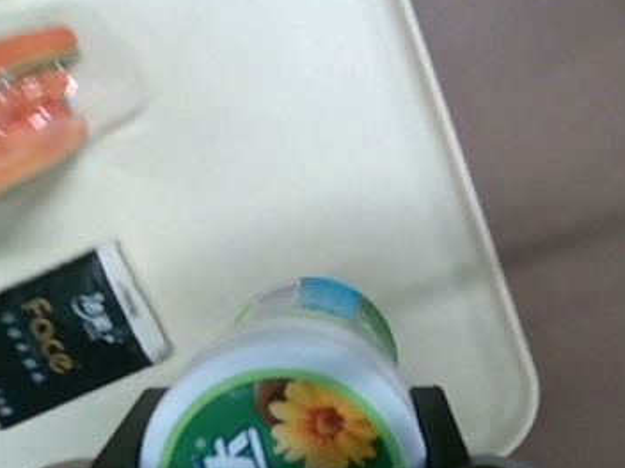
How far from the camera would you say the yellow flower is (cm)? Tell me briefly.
Looks like 12.4cm.

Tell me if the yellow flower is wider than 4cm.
No.

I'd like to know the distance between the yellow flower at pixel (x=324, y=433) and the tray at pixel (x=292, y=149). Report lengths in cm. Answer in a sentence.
It's about 18.0cm.

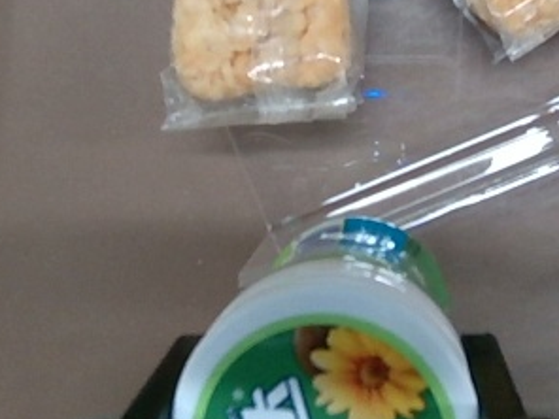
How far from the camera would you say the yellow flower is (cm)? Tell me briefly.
Looks like 12.4cm.

